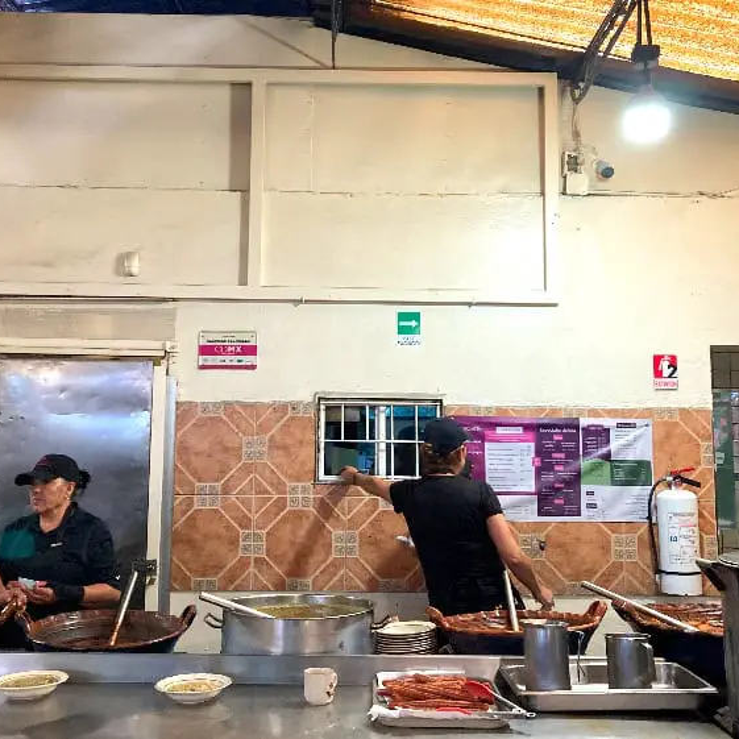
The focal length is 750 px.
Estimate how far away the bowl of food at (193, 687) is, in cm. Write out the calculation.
Endpoints: (154, 685), (231, 684)
Physical span ≈ 17.9 cm
Span in pixels = sqrt((231 - 154)^2 + (685 - 684)^2) = 77 px
Distance from the camera = focal length * physical span / span in pixels = 750 * 17.9 / 77 = 174.4 cm
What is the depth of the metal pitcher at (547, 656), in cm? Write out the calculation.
Endpoints: (545, 620), (547, 691)
Physical span ≈ 16.4 cm
Span in pixels = sqrt((547 - 545)^2 + (691 - 620)^2) = 71 px
Distance from the camera = focal length * physical span / span in pixels = 750 * 16.4 / 71 = 173.2 cm
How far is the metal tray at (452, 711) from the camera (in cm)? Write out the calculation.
Endpoints: (368, 710), (525, 711)
Physical span ≈ 33.2 cm
Span in pixels = sqrt((525 - 368)^2 + (711 - 710)^2) = 157 px
Distance from the camera = focal length * physical span / span in pixels = 750 * 33.2 / 157 = 158.6 cm
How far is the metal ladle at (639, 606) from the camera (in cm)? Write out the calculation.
Endpoints: (580, 582), (697, 632)
Physical span ≈ 34.4 cm
Span in pixels = sqrt((697 - 580)^2 + (632 - 582)^2) = 127 px
Distance from the camera = focal length * physical span / span in pixels = 750 * 34.4 / 127 = 203.1 cm
